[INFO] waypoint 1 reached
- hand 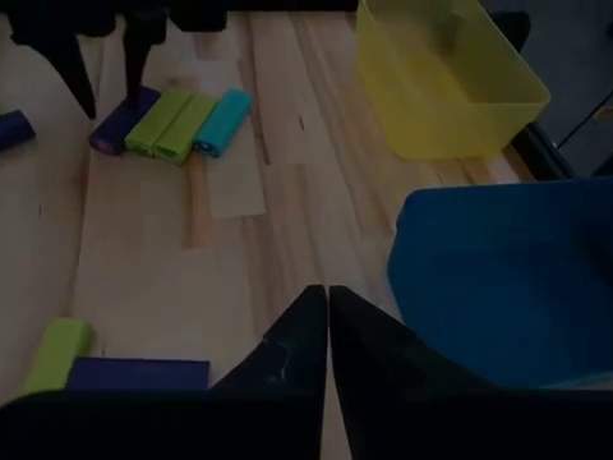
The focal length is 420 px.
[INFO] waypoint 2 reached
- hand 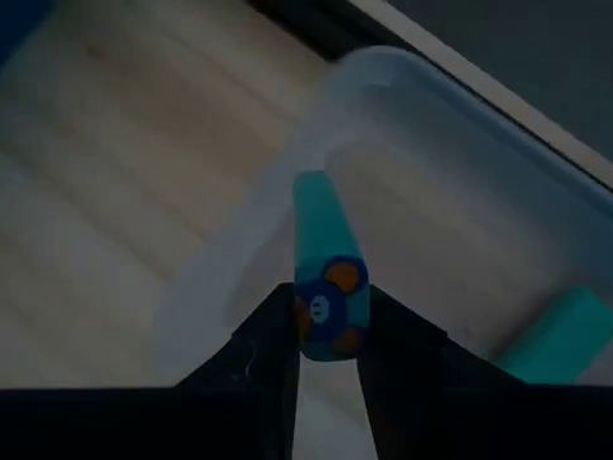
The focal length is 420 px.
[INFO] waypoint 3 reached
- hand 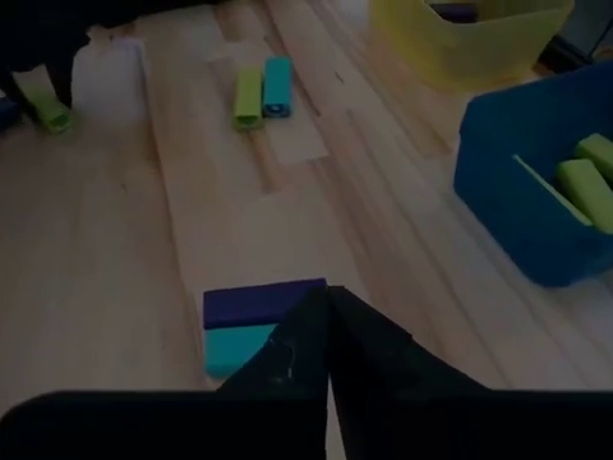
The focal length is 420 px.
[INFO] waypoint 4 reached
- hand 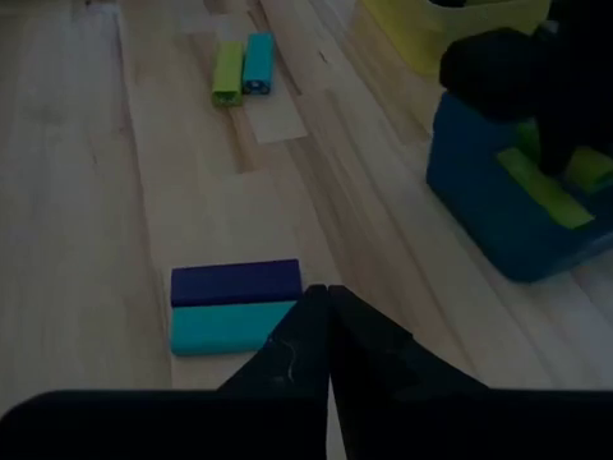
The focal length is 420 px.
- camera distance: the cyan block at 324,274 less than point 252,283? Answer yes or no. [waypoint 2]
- yes
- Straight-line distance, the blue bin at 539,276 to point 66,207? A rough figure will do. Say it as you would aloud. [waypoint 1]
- thirty-six centimetres
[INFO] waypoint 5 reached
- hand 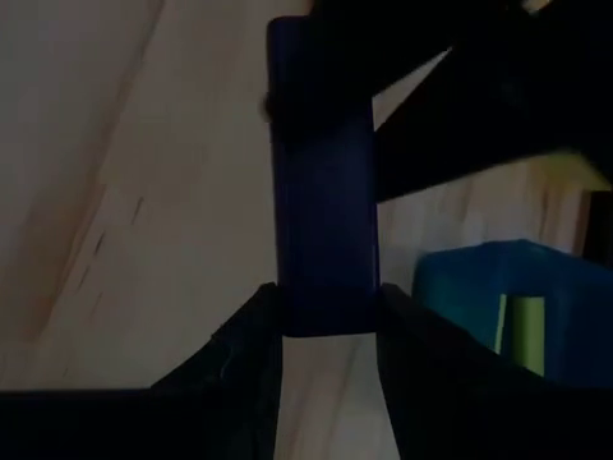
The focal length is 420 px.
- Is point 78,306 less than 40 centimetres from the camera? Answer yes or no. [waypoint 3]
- yes
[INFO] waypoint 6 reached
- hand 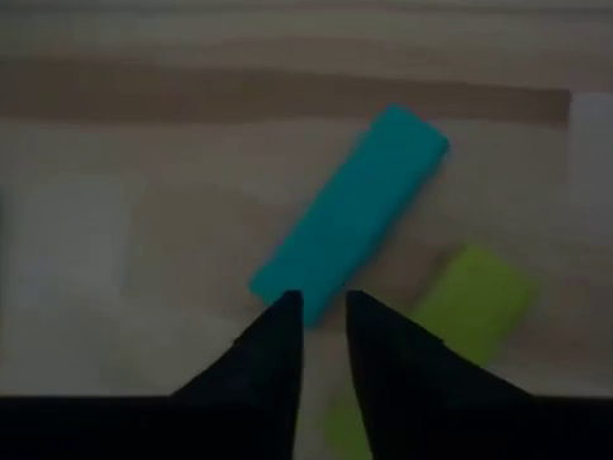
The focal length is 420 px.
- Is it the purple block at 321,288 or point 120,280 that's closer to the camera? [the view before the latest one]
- the purple block at 321,288
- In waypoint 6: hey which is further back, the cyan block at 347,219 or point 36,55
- point 36,55
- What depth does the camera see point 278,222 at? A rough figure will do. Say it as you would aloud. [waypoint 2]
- twenty centimetres
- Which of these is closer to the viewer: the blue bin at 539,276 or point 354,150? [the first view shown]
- the blue bin at 539,276
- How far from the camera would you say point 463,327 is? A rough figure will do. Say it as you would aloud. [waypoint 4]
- twenty-five centimetres
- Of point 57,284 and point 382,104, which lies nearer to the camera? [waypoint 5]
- point 57,284
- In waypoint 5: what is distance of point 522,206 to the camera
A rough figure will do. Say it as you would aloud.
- thirty-four centimetres
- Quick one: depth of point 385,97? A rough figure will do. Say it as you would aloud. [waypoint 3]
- thirty-nine centimetres
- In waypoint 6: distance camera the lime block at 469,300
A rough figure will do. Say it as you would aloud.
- thirteen centimetres
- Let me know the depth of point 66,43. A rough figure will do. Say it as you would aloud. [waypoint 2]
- twenty centimetres
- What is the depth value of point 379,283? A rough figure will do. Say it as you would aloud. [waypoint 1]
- thirty centimetres
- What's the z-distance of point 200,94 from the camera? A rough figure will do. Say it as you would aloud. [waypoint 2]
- twenty centimetres
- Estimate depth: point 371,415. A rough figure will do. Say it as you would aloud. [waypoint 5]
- twenty-six centimetres
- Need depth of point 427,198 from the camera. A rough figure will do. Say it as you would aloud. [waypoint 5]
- twenty-eight centimetres
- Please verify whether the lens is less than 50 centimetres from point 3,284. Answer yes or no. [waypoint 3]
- yes
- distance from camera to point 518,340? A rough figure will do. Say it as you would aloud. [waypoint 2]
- nineteen centimetres
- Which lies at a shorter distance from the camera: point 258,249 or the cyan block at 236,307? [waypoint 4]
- the cyan block at 236,307
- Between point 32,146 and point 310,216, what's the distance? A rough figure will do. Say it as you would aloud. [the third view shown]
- twenty-six centimetres
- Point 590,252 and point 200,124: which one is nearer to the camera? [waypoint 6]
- point 590,252
